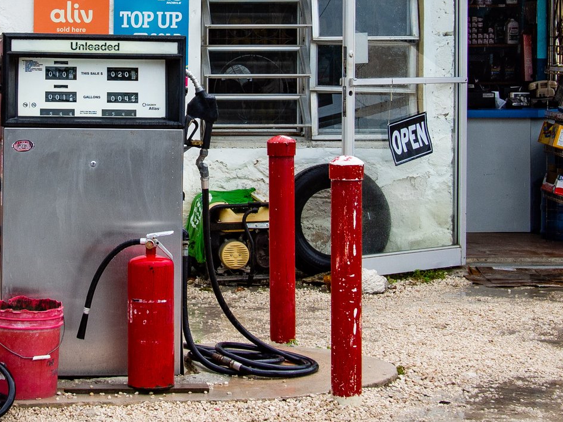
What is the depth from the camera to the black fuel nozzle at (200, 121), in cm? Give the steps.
Opposite edges: (206, 92), (189, 147)
Physical size across the view ≈ 26.4 cm
Size in pixels = √((206 − 189)² + (147 − 92)²) = 58 px
Focal length ≈ 1190 px
Distance = focal length × physical size / size in pixels = 1190 × 26.4 / 58 = 541.7 cm
